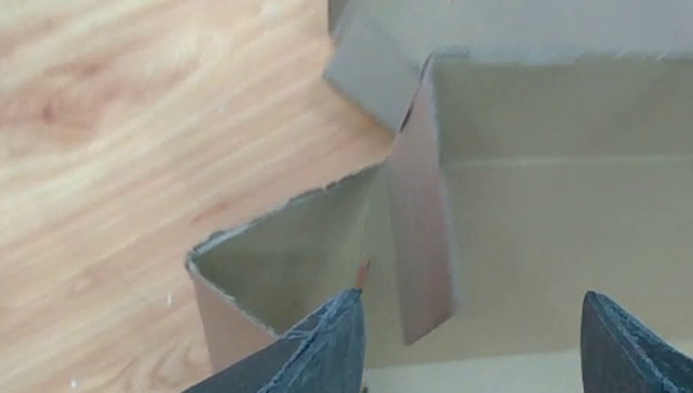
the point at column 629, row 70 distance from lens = 17.9 cm.
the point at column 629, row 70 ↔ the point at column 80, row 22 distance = 39.2 cm.
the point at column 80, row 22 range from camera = 47.4 cm.
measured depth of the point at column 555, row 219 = 25.2 cm.
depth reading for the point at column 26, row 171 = 43.5 cm.
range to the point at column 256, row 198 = 43.0 cm.
